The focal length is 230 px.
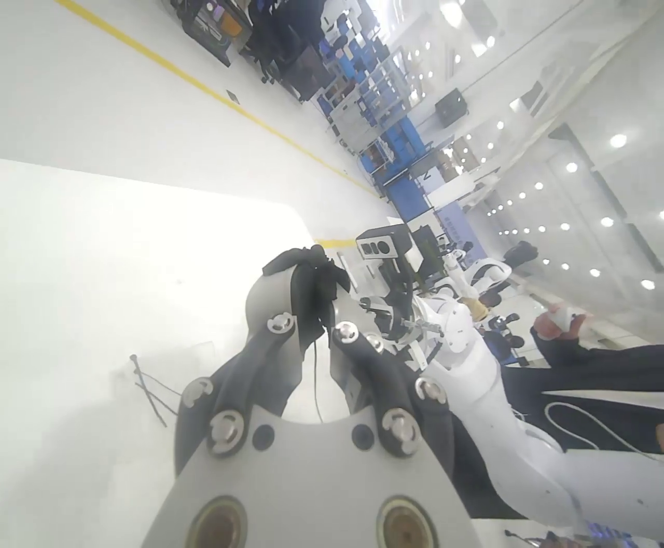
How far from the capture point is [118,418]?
0.24 m

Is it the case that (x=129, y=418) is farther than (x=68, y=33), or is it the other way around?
(x=68, y=33)

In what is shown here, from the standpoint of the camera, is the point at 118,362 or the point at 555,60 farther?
the point at 555,60

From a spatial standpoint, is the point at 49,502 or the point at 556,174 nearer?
the point at 49,502

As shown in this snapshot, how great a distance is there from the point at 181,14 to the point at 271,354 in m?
3.12

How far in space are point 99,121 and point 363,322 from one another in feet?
5.21

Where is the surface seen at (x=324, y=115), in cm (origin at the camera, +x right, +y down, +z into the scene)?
(12.3, -337.4, 499.8)

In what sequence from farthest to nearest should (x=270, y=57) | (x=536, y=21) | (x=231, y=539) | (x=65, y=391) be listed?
1. (x=536, y=21)
2. (x=270, y=57)
3. (x=65, y=391)
4. (x=231, y=539)

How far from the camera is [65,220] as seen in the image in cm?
28.1

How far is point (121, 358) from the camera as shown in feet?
0.86

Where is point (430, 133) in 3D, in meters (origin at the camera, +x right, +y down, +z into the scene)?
(2.552, -3.181, 5.293)

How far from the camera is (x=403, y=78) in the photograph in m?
4.76

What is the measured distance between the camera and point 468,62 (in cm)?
466.2

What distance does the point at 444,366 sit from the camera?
0.34m

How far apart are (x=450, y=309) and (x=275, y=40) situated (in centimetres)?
405.1

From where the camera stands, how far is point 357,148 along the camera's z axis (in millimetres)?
5251

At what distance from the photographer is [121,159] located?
106.3 cm

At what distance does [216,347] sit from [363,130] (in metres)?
5.78

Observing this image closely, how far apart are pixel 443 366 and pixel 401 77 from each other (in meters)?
6.15

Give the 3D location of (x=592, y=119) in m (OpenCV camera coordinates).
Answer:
(4.940, -2.770, 4.185)

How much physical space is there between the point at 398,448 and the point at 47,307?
0.35 metres

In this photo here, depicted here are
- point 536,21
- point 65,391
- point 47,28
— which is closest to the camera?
point 65,391

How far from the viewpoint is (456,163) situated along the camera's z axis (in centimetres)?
593.0
